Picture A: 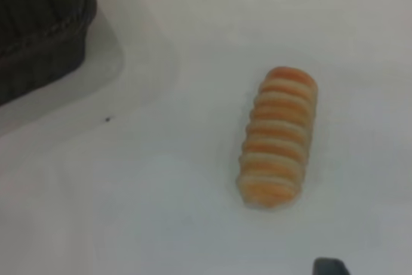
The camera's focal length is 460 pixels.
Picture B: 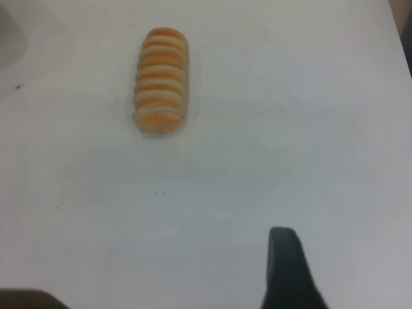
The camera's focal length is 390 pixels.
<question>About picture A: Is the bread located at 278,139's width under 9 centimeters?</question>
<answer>yes</answer>
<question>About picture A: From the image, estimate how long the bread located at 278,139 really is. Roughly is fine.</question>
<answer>14 centimeters</answer>
